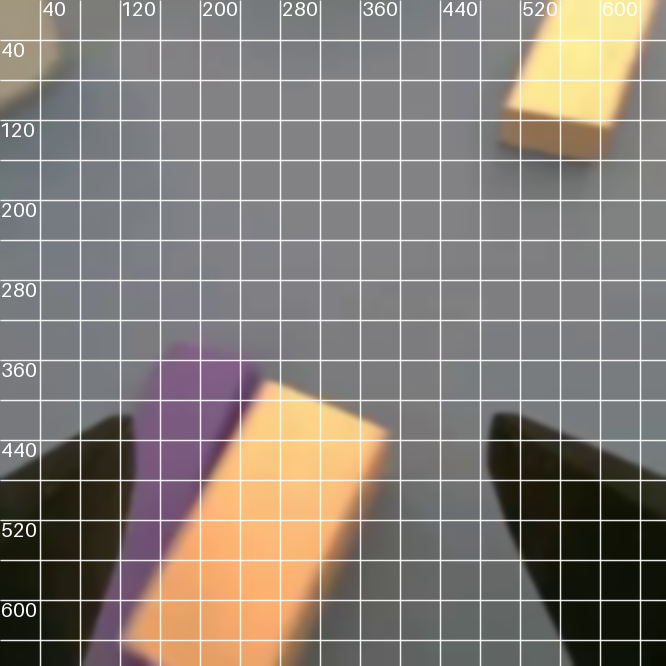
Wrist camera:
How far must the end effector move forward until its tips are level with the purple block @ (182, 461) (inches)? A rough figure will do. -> Approx. 1 inch
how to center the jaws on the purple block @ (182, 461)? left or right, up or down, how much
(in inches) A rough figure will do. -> Left 1 inch, then down 1 inch
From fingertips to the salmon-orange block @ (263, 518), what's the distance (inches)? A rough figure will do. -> Approx. 1 inch
